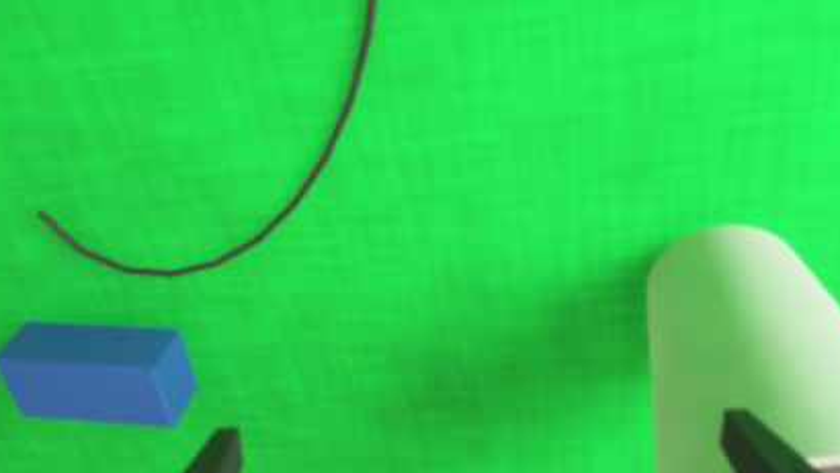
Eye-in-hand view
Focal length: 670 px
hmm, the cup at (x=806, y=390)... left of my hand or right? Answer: Right
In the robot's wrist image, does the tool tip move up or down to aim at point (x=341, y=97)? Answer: Up
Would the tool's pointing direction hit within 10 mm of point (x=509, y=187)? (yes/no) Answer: No
